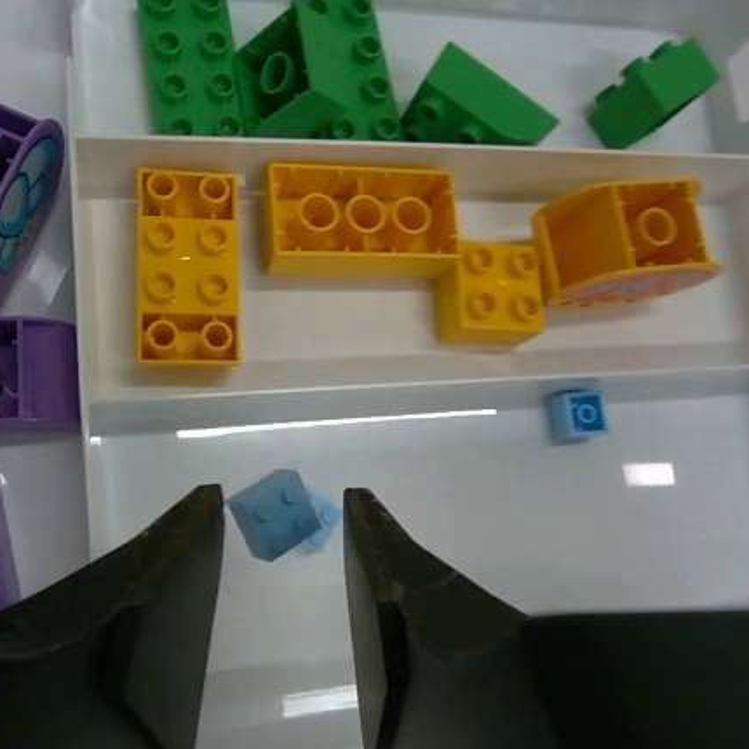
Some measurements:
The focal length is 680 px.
Question: what depth is the yellow brick at pixel (486, 300) at
Answer: approximately 22.9 centimeters

Question: Judging by the image, how wide do you think the green brick at pixel (657, 86) is?
Answer: approximately 2.6 centimeters

Question: width check, the yellow brick at pixel (486, 300) vs 1 centimeter: is it wider
Write 1 for yes and 0 for no.
Answer: 1

Question: Depth to the green brick at pixel (657, 86), please.
Answer: approximately 24.6 centimeters

